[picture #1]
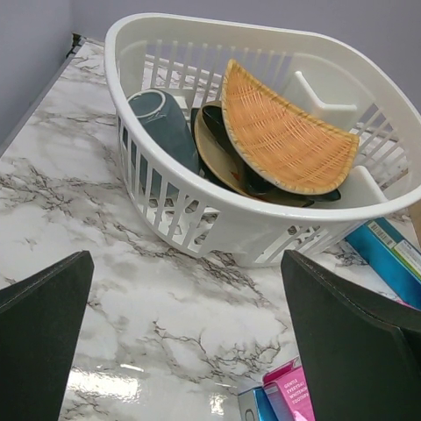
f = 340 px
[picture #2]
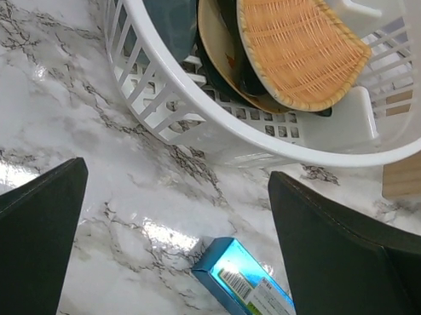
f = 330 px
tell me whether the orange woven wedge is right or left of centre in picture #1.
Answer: right
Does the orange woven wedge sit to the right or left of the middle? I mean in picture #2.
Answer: right
